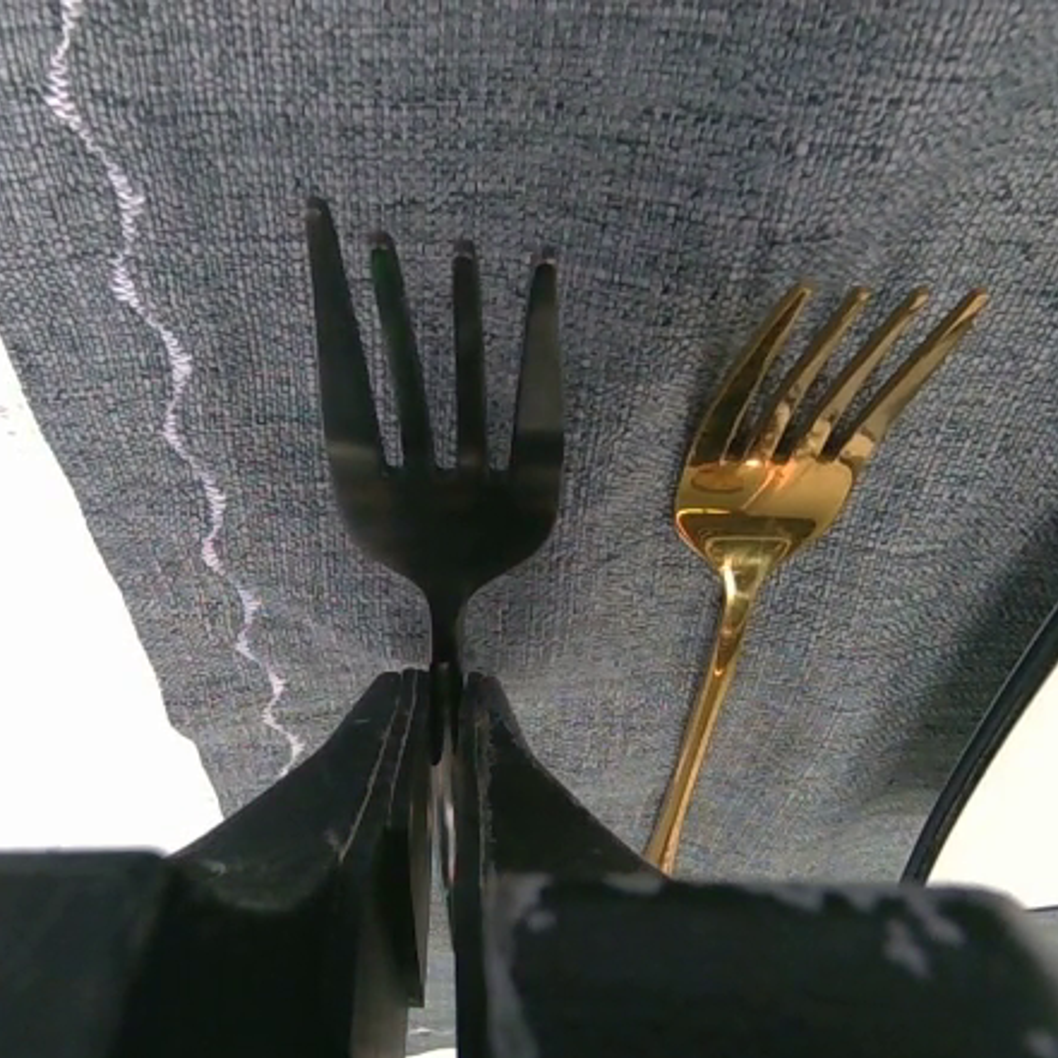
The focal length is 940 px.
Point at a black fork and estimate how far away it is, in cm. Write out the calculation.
Pixel: (459, 526)
Edges: (335, 483), (559, 464)
Span in pixels = sqrt((559 - 335)^2 + (483 - 464)^2) = 225 px
Actual span: about 2.6 cm
Depth = focal length * actual span / span in pixels = 940 * 2.6 / 225 = 10.9 cm
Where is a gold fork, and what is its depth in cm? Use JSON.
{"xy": [764, 485], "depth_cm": 12.8}
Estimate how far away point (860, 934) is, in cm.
3.2
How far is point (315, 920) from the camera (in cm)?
4.8
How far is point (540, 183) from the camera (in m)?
0.10
